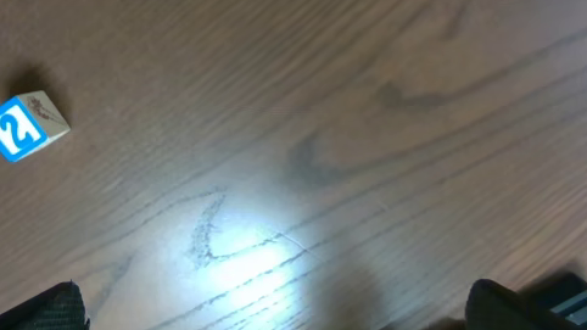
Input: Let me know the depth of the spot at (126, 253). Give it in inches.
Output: 11.0 in
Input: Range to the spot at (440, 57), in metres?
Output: 0.260 m
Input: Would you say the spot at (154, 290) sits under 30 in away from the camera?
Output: yes
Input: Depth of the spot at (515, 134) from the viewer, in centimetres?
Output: 27.9 cm
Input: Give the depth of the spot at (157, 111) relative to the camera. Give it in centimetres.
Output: 25.2 cm
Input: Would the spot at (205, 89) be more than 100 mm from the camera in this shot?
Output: yes
